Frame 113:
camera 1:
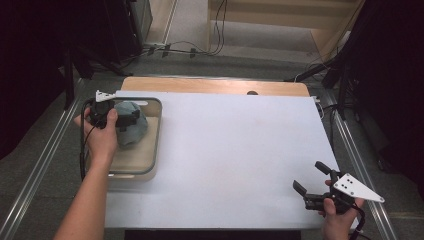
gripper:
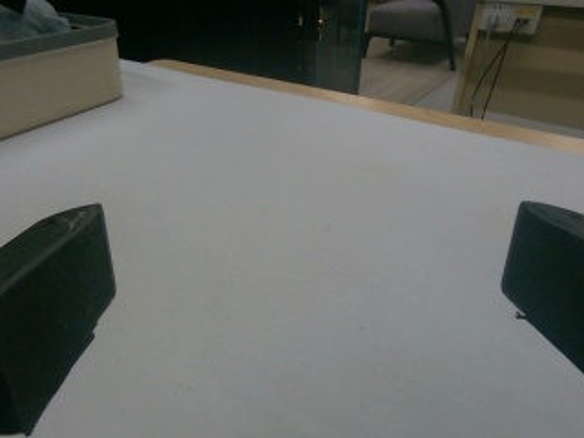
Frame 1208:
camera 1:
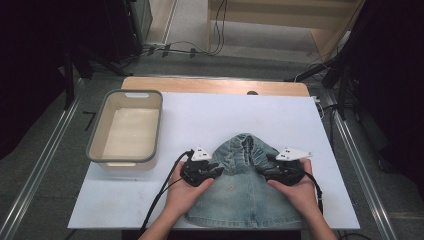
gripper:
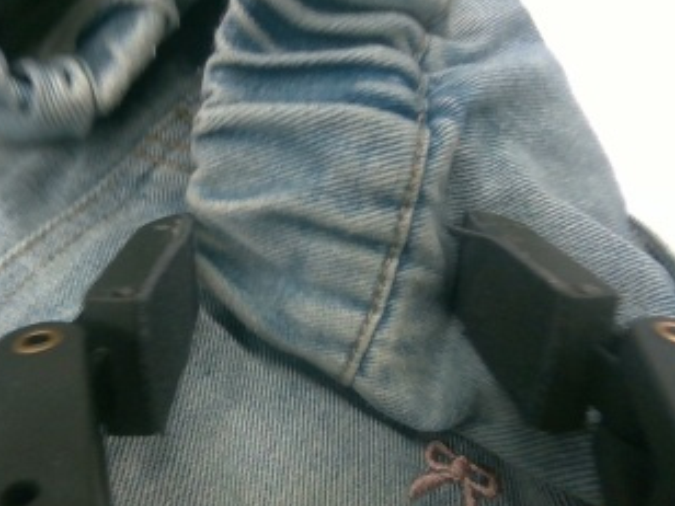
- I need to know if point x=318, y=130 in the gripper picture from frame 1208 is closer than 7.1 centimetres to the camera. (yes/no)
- No.
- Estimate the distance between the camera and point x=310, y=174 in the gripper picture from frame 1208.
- The photo places point x=310, y=174 in the gripper picture from frame 1208 at a depth of 10.0 centimetres.
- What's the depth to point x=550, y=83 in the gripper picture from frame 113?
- Point x=550, y=83 in the gripper picture from frame 113 appears at a camera distance of 133.3 centimetres.
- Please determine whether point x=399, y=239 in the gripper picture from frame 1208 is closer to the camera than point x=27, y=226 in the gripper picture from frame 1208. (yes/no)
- Yes.
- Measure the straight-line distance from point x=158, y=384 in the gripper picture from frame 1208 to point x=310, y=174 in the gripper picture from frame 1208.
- Measured in 3D, the distance from point x=158, y=384 in the gripper picture from frame 1208 to point x=310, y=174 in the gripper picture from frame 1208 is 5.1 centimetres.
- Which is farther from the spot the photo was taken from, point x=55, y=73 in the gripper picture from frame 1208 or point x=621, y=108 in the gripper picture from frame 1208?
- For point x=55, y=73 in the gripper picture from frame 1208 versus point x=621, y=108 in the gripper picture from frame 1208, the deeper object is point x=621, y=108 in the gripper picture from frame 1208.
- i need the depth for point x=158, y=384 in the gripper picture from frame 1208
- The distance from the camera to point x=158, y=384 in the gripper picture from frame 1208 comes out to 7.6 centimetres.
